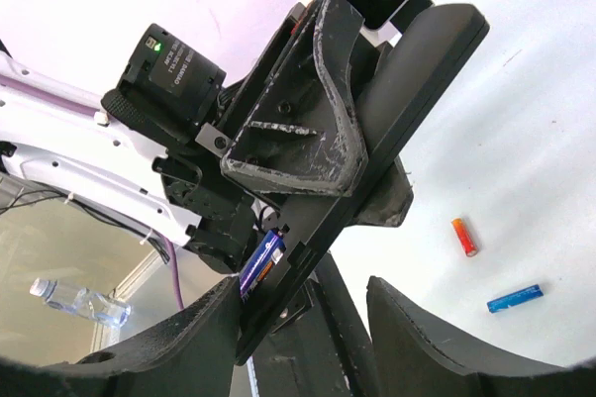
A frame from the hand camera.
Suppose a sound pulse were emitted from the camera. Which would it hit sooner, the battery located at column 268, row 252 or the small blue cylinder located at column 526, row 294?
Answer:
the battery
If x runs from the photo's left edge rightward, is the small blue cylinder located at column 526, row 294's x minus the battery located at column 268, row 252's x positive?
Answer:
yes
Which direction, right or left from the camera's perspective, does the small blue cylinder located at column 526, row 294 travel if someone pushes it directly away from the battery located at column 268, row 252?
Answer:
right
